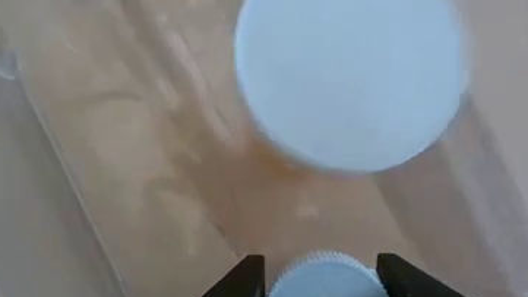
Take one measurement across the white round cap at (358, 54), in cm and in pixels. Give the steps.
True span ≈ 4.5 cm
Opposite edges: (234, 54), (464, 54)
Span in the image = 464 − 234 = 230 px
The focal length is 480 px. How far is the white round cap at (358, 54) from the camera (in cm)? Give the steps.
Depth = focal length × true span / span in the image = 480 × 4.5 / 230 = 9.4 cm
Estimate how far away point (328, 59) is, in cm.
9.2
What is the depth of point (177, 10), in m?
0.16
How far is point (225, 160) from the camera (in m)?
0.16
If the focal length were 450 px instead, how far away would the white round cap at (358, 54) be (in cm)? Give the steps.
Depth = focal length × true span / span in the image = 450 × 4.5 / 230 = 8.8 cm
